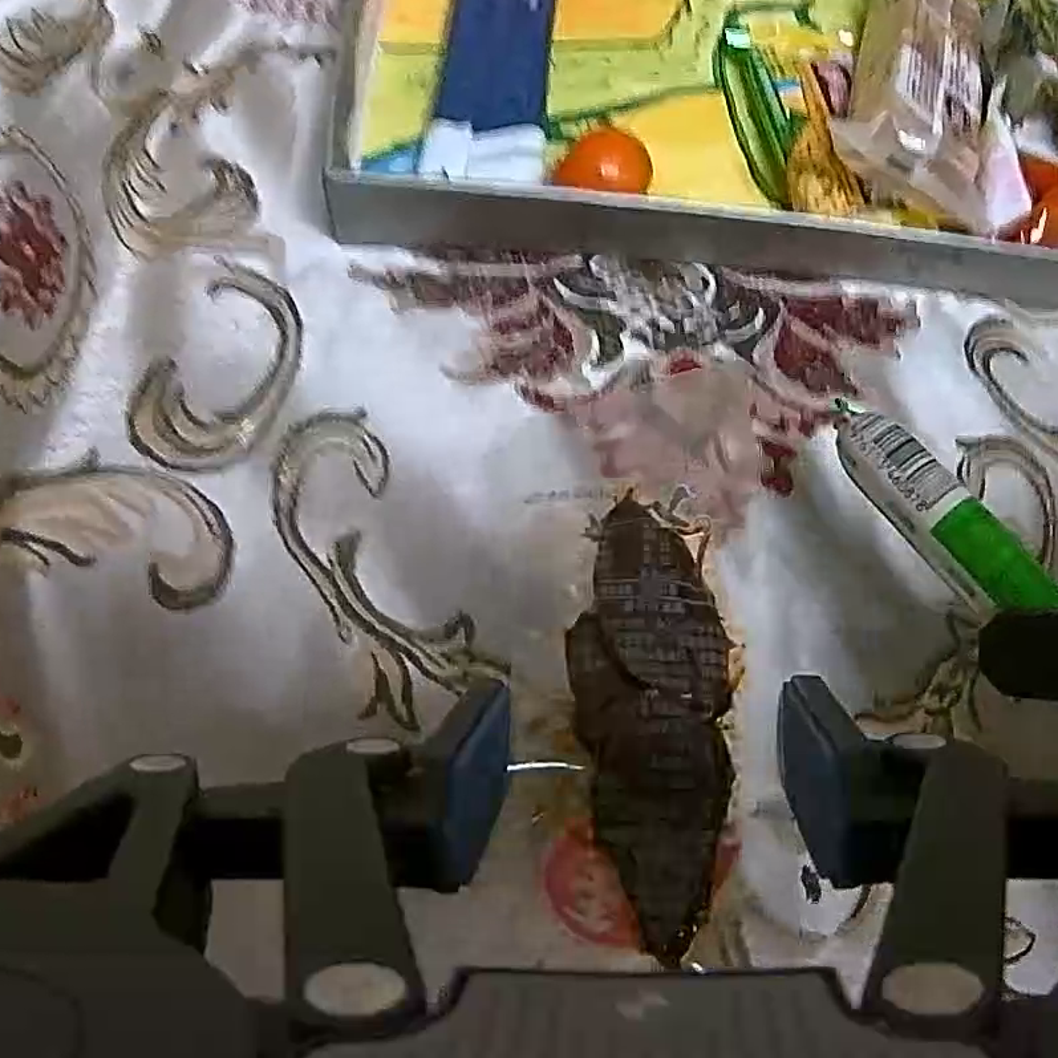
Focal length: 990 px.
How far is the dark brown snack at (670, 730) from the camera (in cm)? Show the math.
True size ≈ 2.4 cm
Endpoints: (574, 732), (724, 729)
Size in the image = √((724 - 574)² + (732 - 729)²) = 150 px
Distance from the camera = focal length × true size / size in the image = 990 × 2.4 / 150 = 15.8 cm
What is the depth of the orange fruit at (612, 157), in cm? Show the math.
True size ≈ 2.6 cm
Endpoints: (565, 153), (652, 162)
Size in the image = √((652 - 565)² + (162 - 153)²) = 87 px
Distance from the camera = focal length × true size / size in the image = 990 × 2.6 / 87 = 29.6 cm
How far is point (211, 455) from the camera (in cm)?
22.1
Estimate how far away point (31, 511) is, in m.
0.193
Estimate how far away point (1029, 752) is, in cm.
21.8
